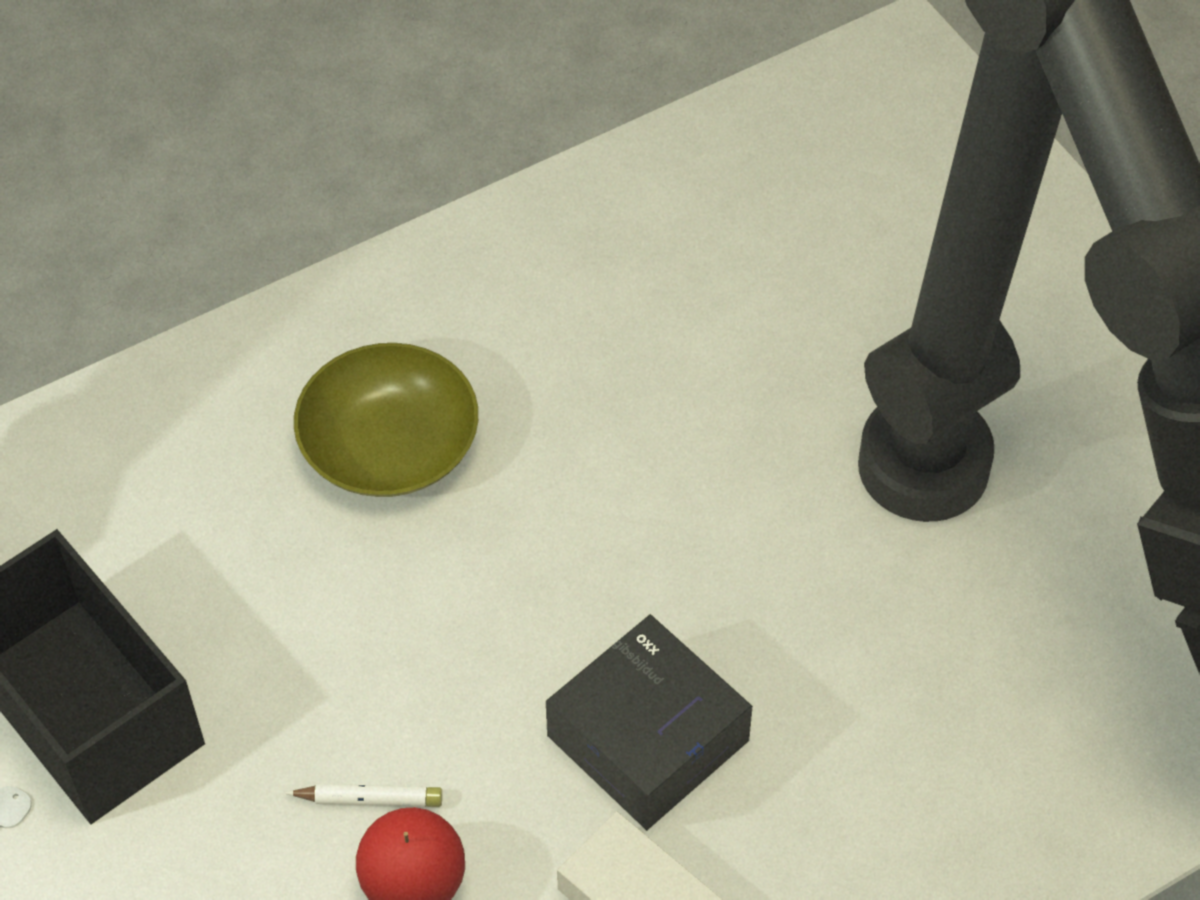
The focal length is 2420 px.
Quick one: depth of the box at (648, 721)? about 4.9 feet
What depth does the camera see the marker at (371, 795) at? about 4.9 feet
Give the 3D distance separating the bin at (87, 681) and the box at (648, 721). about 1.2 feet
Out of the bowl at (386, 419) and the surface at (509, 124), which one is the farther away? the surface at (509, 124)
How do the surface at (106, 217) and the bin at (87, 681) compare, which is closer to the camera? the bin at (87, 681)
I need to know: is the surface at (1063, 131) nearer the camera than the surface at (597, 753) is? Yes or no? no
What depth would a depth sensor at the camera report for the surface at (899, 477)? about 5.3 feet
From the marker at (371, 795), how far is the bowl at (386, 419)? about 0.9 feet
